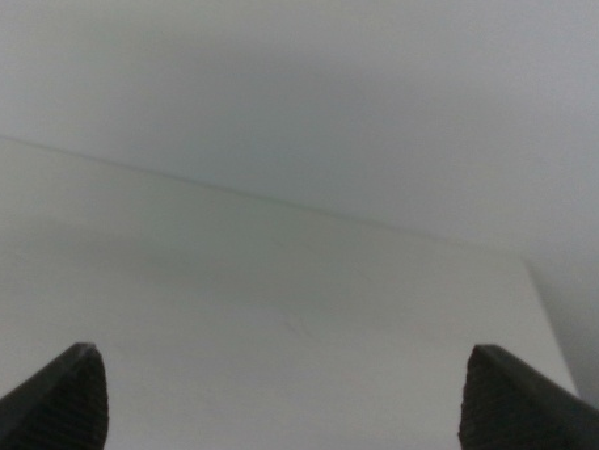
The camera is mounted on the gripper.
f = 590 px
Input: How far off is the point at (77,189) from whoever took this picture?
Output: Approx. 23.5 in.
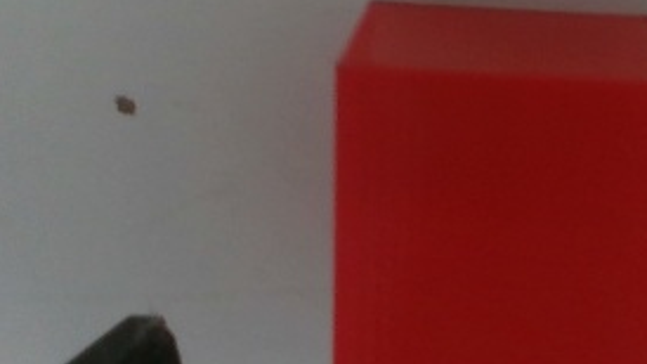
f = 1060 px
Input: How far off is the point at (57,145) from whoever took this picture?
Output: Approx. 7.4 in.
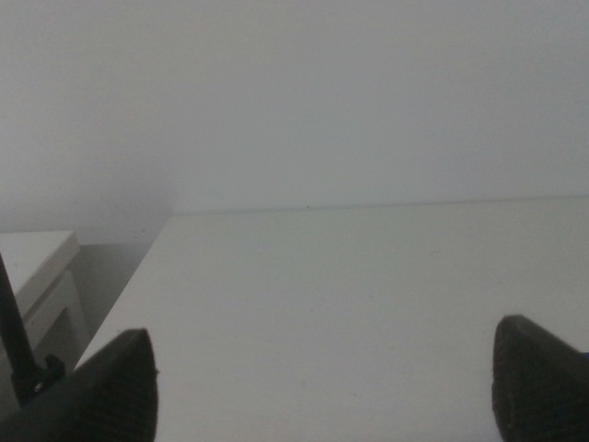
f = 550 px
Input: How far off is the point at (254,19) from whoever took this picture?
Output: Approx. 22.0 in.
